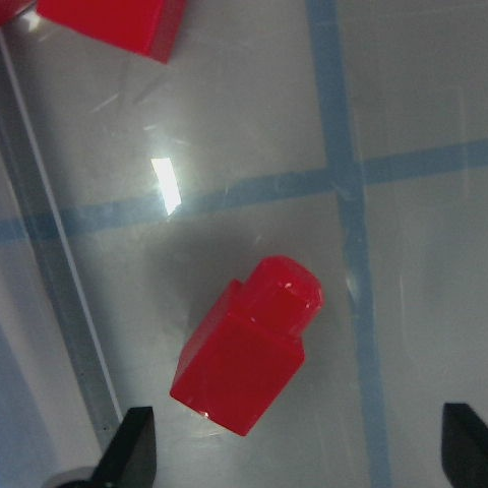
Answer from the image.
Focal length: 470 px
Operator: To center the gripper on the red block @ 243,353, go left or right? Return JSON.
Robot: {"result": "left"}
